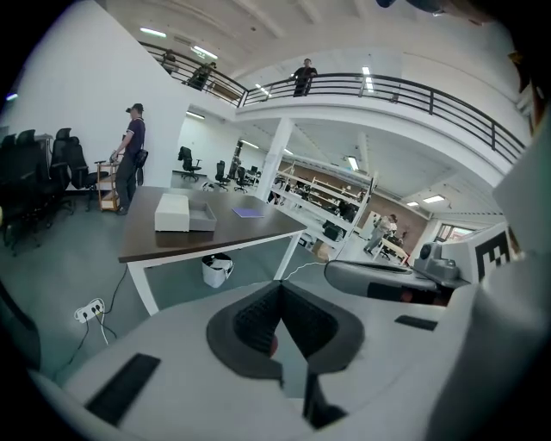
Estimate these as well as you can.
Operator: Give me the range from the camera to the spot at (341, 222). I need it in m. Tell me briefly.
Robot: 2.19 m, roughly.
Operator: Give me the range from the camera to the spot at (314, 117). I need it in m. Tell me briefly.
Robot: 2.27 m, roughly.
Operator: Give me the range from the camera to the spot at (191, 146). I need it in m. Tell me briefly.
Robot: 4.31 m, roughly.
